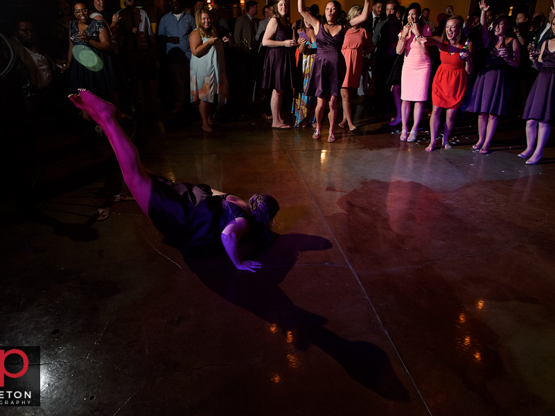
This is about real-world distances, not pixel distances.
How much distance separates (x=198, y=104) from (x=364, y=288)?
5308mm

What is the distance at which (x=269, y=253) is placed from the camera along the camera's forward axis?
291cm

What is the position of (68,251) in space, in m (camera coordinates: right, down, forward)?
(-1.58, 0.33, 2.88)

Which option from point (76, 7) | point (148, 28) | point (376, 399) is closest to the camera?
point (376, 399)

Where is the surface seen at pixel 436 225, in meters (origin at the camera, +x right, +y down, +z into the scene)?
(1.38, 0.16, 3.33)

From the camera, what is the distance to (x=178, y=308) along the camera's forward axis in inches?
92.3

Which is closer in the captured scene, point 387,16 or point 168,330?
point 168,330

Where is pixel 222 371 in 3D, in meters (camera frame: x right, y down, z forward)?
(-0.27, 0.82, 1.92)

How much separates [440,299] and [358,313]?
56 centimetres

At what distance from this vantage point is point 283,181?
4.22 meters

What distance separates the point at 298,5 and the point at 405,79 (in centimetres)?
182

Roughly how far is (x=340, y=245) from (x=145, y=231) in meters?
1.60

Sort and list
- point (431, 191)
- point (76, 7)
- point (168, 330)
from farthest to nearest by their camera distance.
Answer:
point (76, 7) → point (431, 191) → point (168, 330)

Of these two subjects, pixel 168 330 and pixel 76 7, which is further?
pixel 76 7

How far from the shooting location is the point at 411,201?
3797 mm

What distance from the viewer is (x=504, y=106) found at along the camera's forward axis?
15.9 feet

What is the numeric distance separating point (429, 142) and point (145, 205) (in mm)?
4547

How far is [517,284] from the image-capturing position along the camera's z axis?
102 inches

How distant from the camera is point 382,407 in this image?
1755mm

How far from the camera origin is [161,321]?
7.35ft

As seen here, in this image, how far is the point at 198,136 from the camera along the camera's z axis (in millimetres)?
5846

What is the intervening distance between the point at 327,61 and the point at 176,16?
3.38 metres

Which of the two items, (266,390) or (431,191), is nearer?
(266,390)
